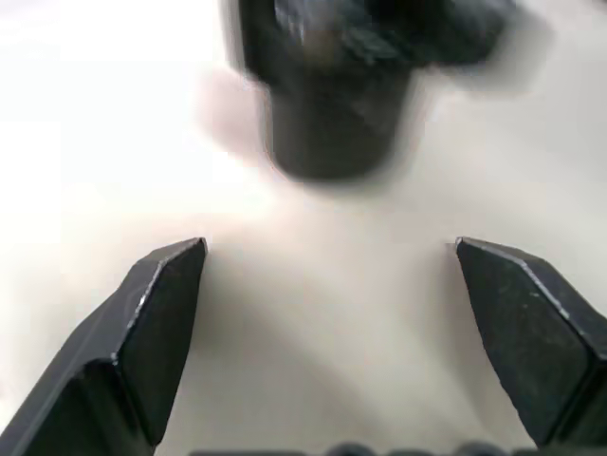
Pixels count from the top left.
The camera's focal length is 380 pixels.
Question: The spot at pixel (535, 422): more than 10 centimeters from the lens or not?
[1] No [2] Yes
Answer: [1] No

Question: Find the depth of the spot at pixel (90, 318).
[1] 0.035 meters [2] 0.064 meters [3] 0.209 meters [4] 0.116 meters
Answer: [2] 0.064 meters

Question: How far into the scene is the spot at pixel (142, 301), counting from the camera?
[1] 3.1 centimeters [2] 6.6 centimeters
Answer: [2] 6.6 centimeters

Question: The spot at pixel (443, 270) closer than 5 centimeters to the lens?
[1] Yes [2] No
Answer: [2] No

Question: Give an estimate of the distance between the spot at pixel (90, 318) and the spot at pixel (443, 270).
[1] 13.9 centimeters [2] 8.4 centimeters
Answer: [2] 8.4 centimeters

